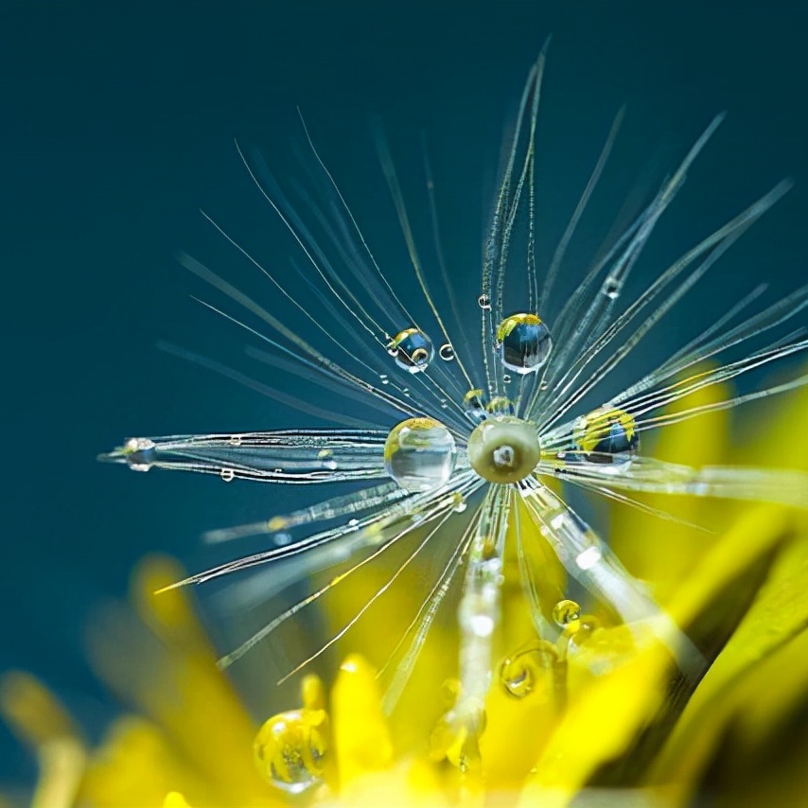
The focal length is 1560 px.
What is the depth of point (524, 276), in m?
0.026
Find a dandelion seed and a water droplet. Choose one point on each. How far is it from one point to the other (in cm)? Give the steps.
Dandelion seed: pixel (476, 424), depth: about 2.5 cm
Water droplet: pixel (292, 748), depth: about 2.6 cm
Difference in the image plane: about 0.6 cm
Depth difference = 2.6 - 2.5 = 0.1 cm
Total distance = sqrt(difference in the image plane^2 + depth difference^2) = sqrt(0.6^2 + 0.1^2) = 0.6 cm
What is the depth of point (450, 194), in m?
0.028
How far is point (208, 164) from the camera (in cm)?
2.9
